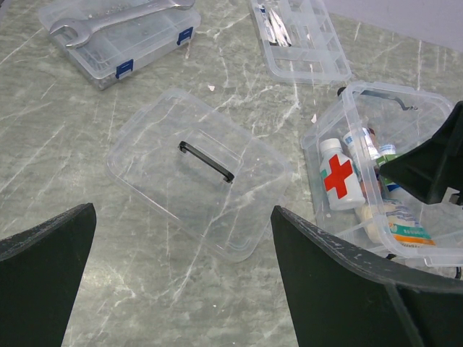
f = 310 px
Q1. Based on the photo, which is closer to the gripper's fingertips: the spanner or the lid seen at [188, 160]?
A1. the lid

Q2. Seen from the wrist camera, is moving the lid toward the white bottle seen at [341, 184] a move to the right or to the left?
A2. right

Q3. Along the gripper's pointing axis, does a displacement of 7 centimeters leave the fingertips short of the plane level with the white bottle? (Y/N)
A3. Y

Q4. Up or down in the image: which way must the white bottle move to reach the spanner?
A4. up

